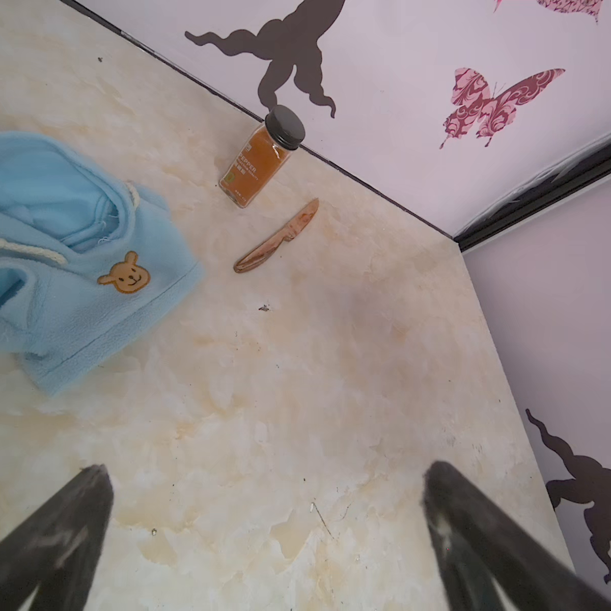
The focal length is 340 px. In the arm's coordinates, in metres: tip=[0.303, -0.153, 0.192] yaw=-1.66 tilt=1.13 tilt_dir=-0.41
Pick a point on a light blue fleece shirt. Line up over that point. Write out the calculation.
Light blue fleece shirt: pixel (90, 268)
Going straight down, the gripper lands at: (103, 509)
Offset right in the image ≈ -0.048 m
Offset up in the image ≈ 0.149 m
Image right, in the arm's axes = (cos(yaw), sin(yaw)) = (cos(-1.66), sin(-1.66)) = (-0.089, -0.996)
Image up, in the arm's axes = (-sin(yaw), cos(yaw)) = (0.996, -0.089)
Move = offset right × image right + offset up × image up = -0.048 × (-0.089, -0.996) + 0.149 × (0.996, -0.089) = (0.153, 0.035) m
New position = tip + move = (0.303, -0.153) + (0.153, 0.035) = (0.456, -0.118) m
Length of the move = √(0.153² + 0.035²) = 0.157 m
Lined up already (within 0.02 m)? 0.157 ≥ 0.02, so no
